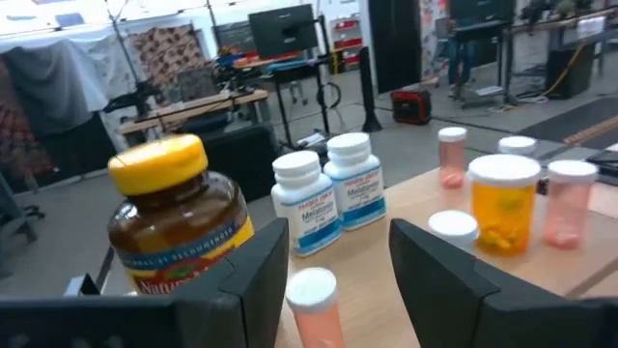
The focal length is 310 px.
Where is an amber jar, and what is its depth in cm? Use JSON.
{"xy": [181, 221], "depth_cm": 15.1}
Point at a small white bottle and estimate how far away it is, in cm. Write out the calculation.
Pixel: (352, 168)
Edges: (341, 134), (370, 222)
Size in pixels = √((370 - 341)² + (222 - 134)²) = 93 px
Actual size ≈ 8.9 cm
Distance from the camera = focal length × actual size / size in pixels = 310 × 8.9 / 93 = 29.7 cm
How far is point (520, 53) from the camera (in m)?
3.88
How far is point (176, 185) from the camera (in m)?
0.15
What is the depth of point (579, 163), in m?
0.22
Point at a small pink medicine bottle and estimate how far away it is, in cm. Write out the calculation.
Pixel: (312, 284)
Edges: (292, 312), (337, 306)
Size in pixels = √((337 - 292)² + (312 - 306)²) = 45 px
Actual size ≈ 2.1 cm
Distance from the camera = focal length × actual size / size in pixels = 310 × 2.1 / 45 = 14.5 cm
